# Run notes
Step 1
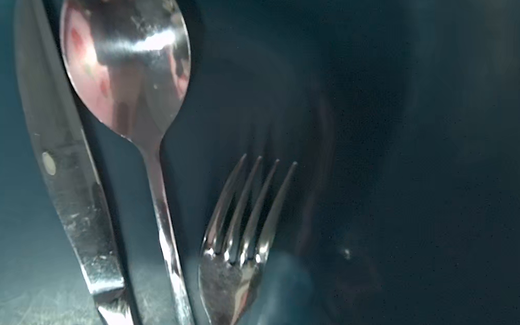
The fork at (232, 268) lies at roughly twelve centimetres from the camera.
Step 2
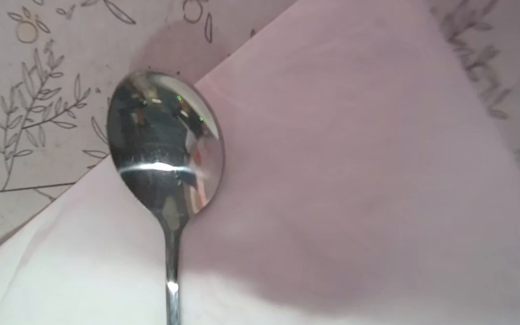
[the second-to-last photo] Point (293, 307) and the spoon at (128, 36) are ten centimetres apart.
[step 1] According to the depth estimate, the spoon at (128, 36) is nine centimetres from the camera.
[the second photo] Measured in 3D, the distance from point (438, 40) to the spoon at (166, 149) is seven centimetres.
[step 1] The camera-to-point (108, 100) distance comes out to nine centimetres.
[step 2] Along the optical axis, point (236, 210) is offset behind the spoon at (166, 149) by two centimetres.
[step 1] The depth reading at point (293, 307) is twelve centimetres.
